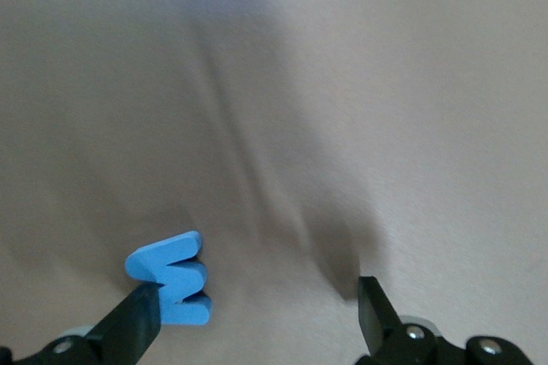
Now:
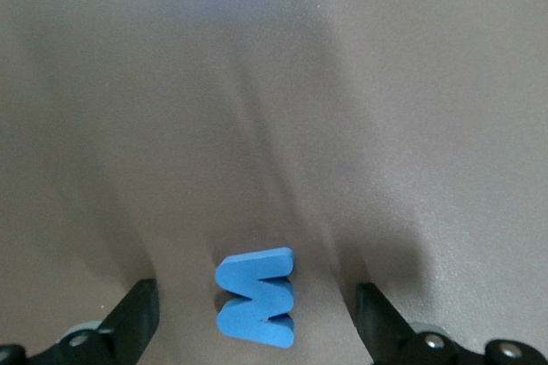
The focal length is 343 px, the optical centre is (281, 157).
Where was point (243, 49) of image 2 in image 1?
[93, 30]
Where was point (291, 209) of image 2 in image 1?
[137, 183]
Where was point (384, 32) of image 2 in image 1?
[227, 20]
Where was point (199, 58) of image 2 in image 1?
[48, 36]
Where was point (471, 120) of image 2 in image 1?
[304, 103]
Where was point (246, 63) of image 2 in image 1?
[95, 43]
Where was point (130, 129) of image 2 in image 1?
out of view
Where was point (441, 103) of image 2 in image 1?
[277, 87]
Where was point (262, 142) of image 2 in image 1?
[109, 119]
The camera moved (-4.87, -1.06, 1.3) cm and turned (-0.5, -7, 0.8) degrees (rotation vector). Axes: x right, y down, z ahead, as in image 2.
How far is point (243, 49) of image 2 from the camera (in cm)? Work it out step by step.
Same point in image 1: (93, 30)
Lens distortion: small
Without the rotation = (93, 30) rotated by (0.5, 7, -0.8) degrees = (142, 36)
Disparity in x = 142 - 243 = -101 px
Pixels from centre = 142 - 281 = -139 px
Depth = (focal length * move right - pixels from centre * move ahead) / disparity = (343 * (-4.87) - (-139) * 1.3) / (-101) = (-1670.41 - (-180.7)) / (-101) = -1489.71 / (-101) = 14.7 cm
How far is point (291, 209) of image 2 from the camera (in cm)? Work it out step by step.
Same point in image 1: (137, 183)
Lens distortion: small
Without the rotation = (137, 183) rotated by (0.5, 7, -0.8) degrees = (185, 181)
Disparity in x = 185 - 291 = -106 px
Pixels from centre = 185 - 281 = -96 px
Depth = (focal length * move right - pixels from centre * move ahead) / disparity = (343 * (-4.87) - (-96) * 1.3) / (-106) = (-1670.41 - (-124.8)) / (-106) = -1545.61 / (-106) = 14.6 cm
